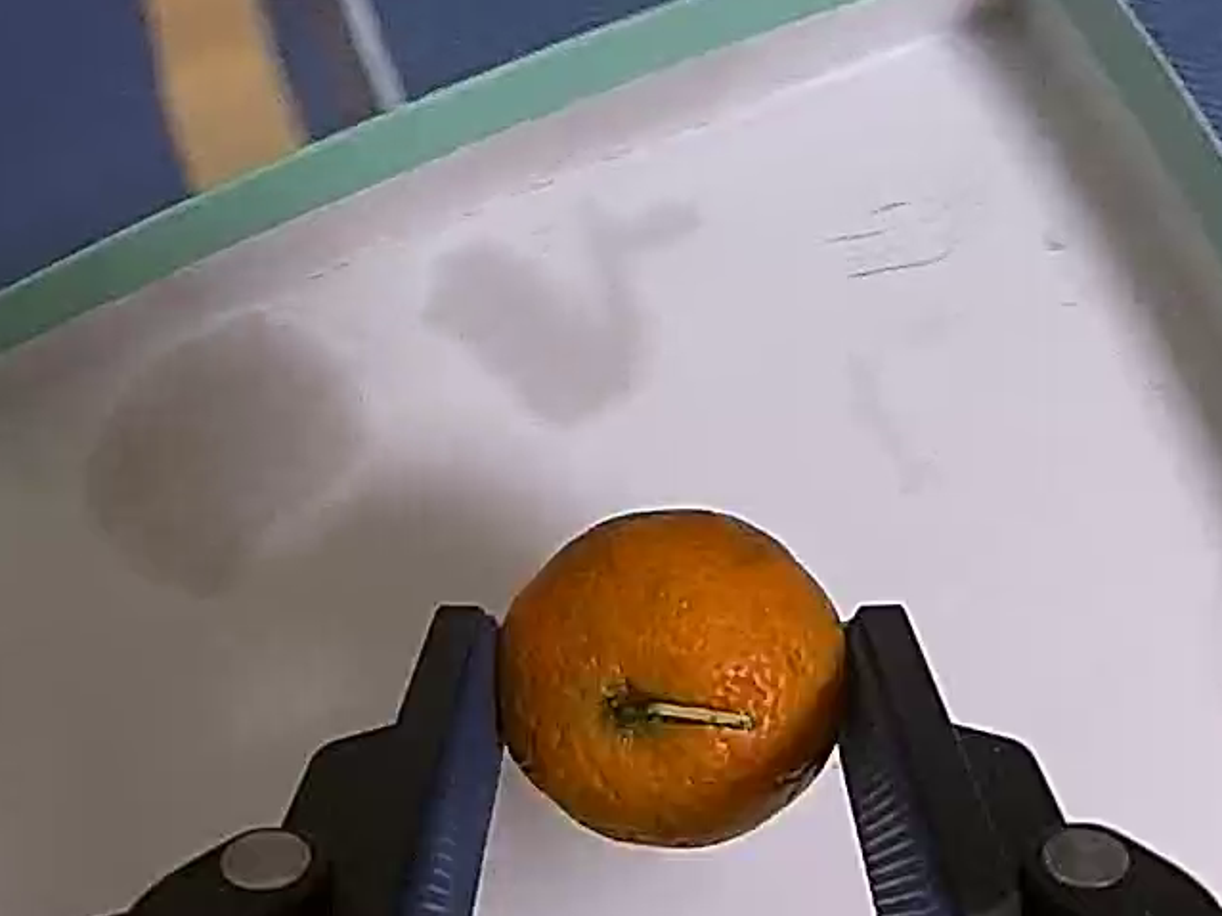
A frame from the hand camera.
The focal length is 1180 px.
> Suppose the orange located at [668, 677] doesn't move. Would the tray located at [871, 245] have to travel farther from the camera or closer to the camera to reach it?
closer
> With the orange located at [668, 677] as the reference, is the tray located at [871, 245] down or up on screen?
up
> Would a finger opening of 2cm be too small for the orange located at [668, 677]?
yes
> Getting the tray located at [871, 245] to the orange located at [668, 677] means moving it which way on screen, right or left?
left
